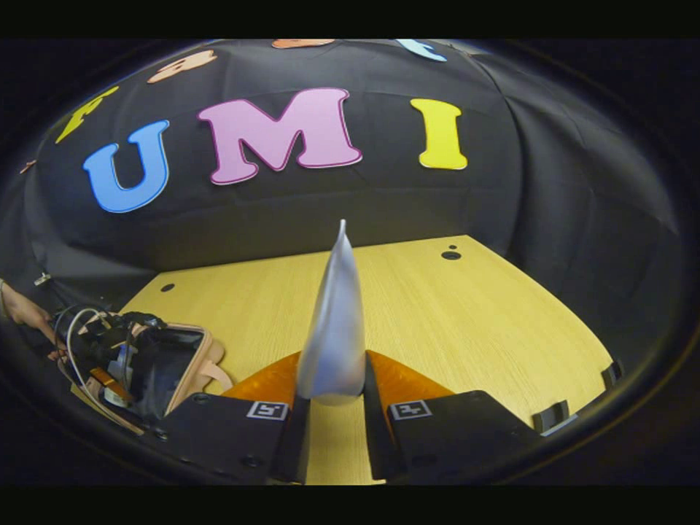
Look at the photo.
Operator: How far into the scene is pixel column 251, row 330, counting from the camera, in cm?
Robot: Estimated at 37.1 centimeters.
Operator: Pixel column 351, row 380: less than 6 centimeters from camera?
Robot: nope
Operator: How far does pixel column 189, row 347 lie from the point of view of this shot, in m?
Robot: That's 0.271 meters.
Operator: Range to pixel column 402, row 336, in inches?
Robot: Approximately 13.2 inches.
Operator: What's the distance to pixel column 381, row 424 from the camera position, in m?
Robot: Roughly 0.061 meters from the viewpoint.
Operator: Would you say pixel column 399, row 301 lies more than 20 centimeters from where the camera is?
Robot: yep
